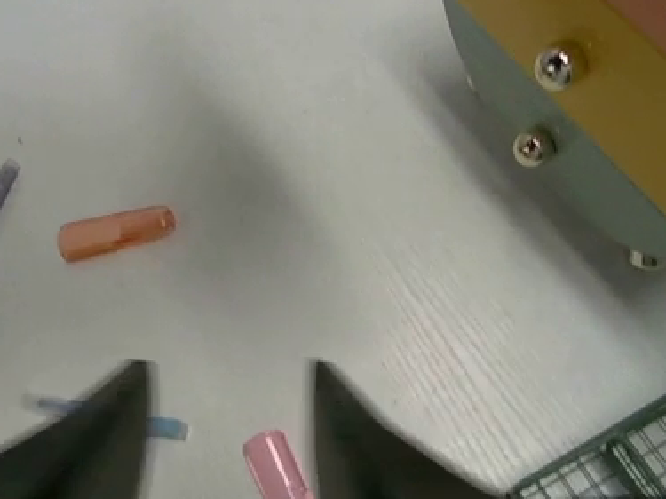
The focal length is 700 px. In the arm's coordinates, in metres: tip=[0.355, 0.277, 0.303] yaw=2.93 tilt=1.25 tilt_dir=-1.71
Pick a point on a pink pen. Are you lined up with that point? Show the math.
Pink pen: pixel (277, 475)
Spot straight below the gripper: (354, 493)
Gap right in the image ≈ -0.044 m
Gap up in the image ≈ 0.010 m
Image right, in the arm's axes = (cos(yaw), sin(yaw)) = (cos(2.93), sin(2.93)) = (-0.978, 0.210)
Image up, in the arm's axes = (-sin(yaw), cos(yaw)) = (-0.210, -0.978)
Move = gap right · image right + gap up · image up = -0.044 · (-0.978, 0.210) + 0.010 · (-0.210, -0.978) = (0.041, -0.019) m
Target = tip + move = (0.355, 0.277) + (0.041, -0.019) = (0.396, 0.258) m
Distance to move = √(0.041² + (-0.019)²) = 0.045 m
Lined up (within 0.02 m)? 0.045 ≥ 0.02, so no
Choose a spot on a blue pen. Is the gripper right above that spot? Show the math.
Blue pen: pixel (174, 425)
Spot straight below the gripper: (354, 493)
Gap right in the image ≈ -0.111 m
Gap up in the image ≈ 0.043 m
Image right, in the arm's axes = (cos(yaw), sin(yaw)) = (cos(2.93), sin(2.93)) = (-0.978, 0.210)
Image up, in the arm's axes = (-sin(yaw), cos(yaw)) = (-0.210, -0.978)
Move = gap right · image right + gap up · image up = -0.111 · (-0.978, 0.210) + 0.043 · (-0.210, -0.978) = (0.100, -0.065) m
Target = tip + move = (0.355, 0.277) + (0.100, -0.065) = (0.455, 0.212) m
Distance to move = √(0.100² + (-0.065)²) = 0.119 m
Lined up (within 0.02 m)? 0.119 ≥ 0.02, so no
